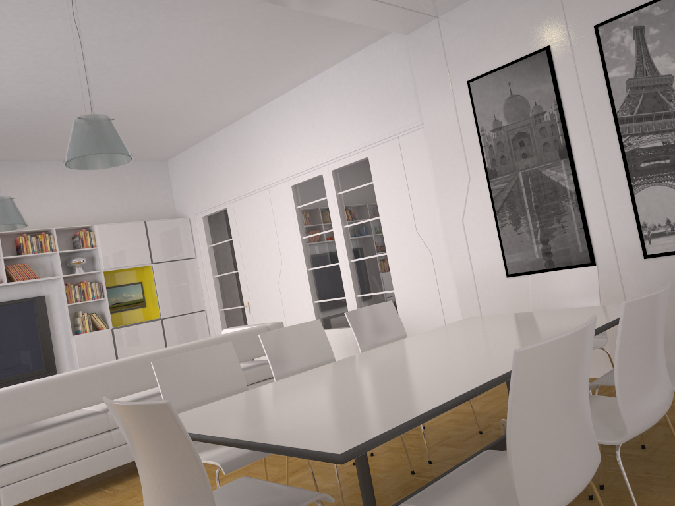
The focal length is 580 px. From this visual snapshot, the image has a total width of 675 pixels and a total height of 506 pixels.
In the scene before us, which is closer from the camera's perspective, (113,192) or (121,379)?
(121,379)

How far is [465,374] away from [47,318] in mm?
7033

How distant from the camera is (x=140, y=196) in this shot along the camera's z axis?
910 cm

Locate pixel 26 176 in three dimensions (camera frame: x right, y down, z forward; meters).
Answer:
(-4.28, -0.89, 8.02)

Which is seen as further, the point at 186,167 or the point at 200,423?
the point at 186,167

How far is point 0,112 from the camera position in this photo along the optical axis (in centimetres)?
614

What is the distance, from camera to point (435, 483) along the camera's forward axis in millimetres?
1863

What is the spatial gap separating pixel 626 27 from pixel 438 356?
3.02 metres

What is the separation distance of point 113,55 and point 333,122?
2459mm

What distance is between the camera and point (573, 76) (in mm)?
4537

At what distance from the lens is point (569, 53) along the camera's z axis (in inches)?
179

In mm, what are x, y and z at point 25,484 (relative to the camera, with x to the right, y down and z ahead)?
(-2005, 1567, 3754)

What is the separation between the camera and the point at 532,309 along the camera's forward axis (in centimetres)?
396

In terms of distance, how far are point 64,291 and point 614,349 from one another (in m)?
6.61

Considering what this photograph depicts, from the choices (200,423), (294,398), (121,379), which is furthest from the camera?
(121,379)

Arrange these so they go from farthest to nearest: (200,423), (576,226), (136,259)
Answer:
1. (136,259)
2. (576,226)
3. (200,423)

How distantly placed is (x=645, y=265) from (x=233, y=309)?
640 cm

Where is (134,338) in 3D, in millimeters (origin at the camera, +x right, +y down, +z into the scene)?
(-2870, 1382, 8275)

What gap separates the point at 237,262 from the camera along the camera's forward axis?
8.34 metres

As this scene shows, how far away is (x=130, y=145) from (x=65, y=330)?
2.68 metres

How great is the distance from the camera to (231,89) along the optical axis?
6.75 meters

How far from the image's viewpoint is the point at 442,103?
5.42 metres

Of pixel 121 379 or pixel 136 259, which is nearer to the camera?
pixel 121 379
